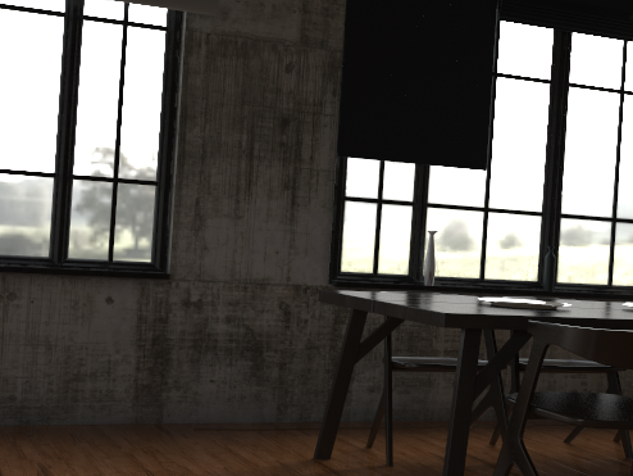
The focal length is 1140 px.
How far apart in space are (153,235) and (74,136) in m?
0.82

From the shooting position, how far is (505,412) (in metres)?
7.02

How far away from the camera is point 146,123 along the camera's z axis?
767 centimetres

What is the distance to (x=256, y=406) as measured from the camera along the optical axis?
7.89 m

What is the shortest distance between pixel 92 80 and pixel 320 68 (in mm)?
1566

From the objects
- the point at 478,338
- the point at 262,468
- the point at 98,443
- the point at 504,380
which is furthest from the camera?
the point at 504,380

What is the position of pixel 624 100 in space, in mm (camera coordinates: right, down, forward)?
(2494, -1111, 9050)

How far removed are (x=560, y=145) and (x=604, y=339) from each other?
409cm

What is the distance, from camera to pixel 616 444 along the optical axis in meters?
7.78

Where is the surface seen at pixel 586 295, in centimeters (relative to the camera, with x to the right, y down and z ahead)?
(211, 45, 878)

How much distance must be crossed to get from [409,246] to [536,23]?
1991mm

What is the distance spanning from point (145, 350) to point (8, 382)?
0.88 m

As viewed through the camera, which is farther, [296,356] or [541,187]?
[541,187]

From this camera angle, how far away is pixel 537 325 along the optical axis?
5.19 metres

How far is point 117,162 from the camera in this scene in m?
7.60

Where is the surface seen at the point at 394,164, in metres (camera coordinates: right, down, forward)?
(0.57, -0.54, 8.33)

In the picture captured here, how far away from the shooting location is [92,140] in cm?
755

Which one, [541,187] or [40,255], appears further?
[541,187]

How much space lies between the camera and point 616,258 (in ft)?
29.8

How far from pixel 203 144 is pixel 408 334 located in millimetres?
2042

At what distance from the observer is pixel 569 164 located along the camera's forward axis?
29.1 ft

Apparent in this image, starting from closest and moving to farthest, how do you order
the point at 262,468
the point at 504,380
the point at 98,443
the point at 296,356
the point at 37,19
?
1. the point at 262,468
2. the point at 98,443
3. the point at 37,19
4. the point at 296,356
5. the point at 504,380

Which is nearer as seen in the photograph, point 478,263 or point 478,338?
point 478,338
